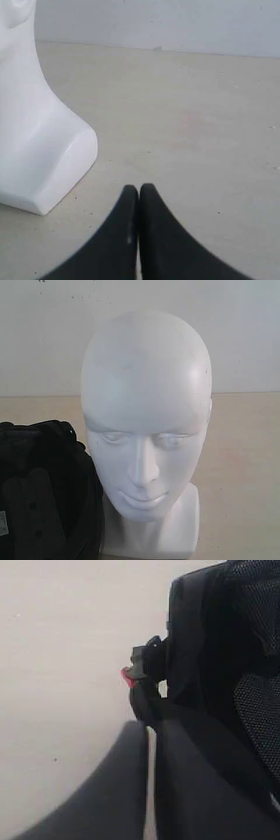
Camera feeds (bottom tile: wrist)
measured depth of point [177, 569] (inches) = 24.5
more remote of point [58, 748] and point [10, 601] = point [10, 601]
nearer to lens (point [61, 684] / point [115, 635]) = point [61, 684]
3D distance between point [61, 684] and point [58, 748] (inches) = 3.1
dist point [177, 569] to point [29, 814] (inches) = 16.3
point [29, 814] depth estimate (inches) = 12.4
